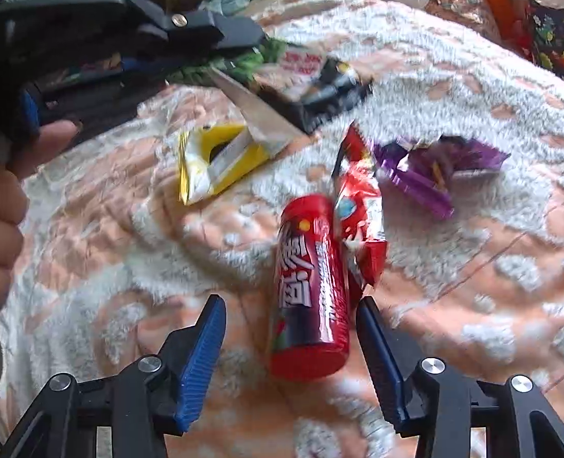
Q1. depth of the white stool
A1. Not visible

Q2. How far does the camera sit from the spot at pixel <452, 327>?
A2. Around 11.6 cm

Q3. Point to the red wrapper, then give the depth in cm.
A3. <363, 217>, 13.0 cm

Q4. Between the spot at pixel <348, 84> and the spot at pixel <129, 351>, what's the distance?
A4. Around 20.0 cm

Q5. Seen from the camera, which is farther off, the purple wrapper or the spot at pixel <144, 152>?
A5. The spot at pixel <144, 152>

